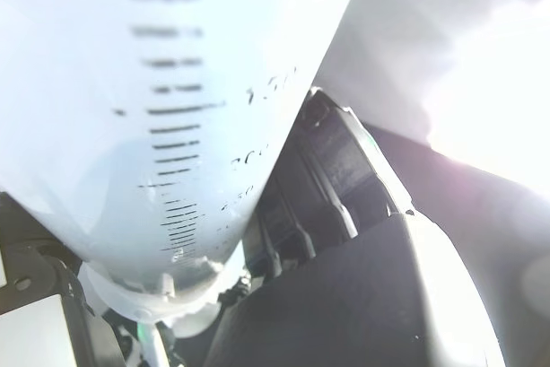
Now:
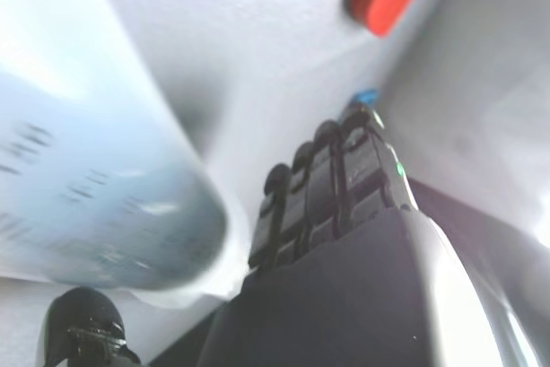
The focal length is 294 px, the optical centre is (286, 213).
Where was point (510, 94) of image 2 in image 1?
[377, 2]
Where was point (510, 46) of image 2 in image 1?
out of view
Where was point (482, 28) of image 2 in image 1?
out of view
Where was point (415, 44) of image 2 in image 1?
out of view
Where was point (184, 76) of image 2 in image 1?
out of view
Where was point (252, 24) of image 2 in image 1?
out of view
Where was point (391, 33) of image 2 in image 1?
out of view
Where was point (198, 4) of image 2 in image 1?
out of view
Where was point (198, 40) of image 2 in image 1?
out of view
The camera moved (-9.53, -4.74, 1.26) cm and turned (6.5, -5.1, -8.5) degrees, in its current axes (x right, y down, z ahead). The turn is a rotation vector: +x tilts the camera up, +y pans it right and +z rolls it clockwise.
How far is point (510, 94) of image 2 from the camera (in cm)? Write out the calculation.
Match in image 1: (377, 2)
Lens distortion: small
Corrected for the turn = (377, 2) rotated by (-6.5, 5.1, 8.5) degrees = (426, 59)
Shift in x = 426 - 510 = -84 px
Pixels from centre = 426 - 286 = 140 px
Depth = (focal length * move right - pixels from centre * move ahead) / shift = (294 * (-9.53) - 140 * 1.26) / (-84) = (-2801.82 - 176.4) / (-84) = -2978.22 / (-84) = 35.5 cm
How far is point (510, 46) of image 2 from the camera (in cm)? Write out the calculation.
Match in image 1: out of view, so can't triangulate
Depth by eye ≈ 31.5 cm
